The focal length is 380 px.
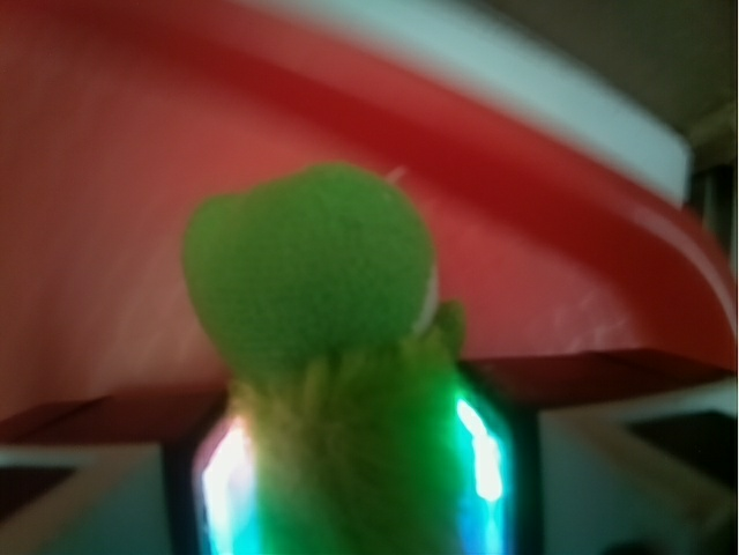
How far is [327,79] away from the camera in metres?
0.072

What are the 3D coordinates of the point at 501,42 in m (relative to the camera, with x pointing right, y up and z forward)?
(0.044, 0.070, 0.105)

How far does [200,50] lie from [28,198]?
0.152 ft

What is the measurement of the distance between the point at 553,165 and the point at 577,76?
0.059m

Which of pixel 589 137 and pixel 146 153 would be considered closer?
pixel 146 153

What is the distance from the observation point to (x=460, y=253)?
0.298 ft

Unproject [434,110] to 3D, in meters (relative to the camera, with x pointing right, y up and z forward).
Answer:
(0.016, 0.033, 0.072)

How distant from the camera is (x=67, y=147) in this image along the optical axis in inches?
2.95

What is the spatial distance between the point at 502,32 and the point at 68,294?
13.0cm

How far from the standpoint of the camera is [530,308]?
92mm

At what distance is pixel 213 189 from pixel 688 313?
0.389ft

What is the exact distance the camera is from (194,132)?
0.263ft

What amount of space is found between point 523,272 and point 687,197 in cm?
7.2

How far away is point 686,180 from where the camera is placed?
113 millimetres

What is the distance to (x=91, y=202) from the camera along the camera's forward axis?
75mm

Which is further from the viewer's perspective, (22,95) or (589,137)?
(589,137)

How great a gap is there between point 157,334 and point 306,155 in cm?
5.0

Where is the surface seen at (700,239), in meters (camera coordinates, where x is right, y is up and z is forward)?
(0.081, 0.010, 0.081)

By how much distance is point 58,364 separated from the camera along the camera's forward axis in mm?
72

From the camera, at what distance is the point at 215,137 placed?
0.266 ft
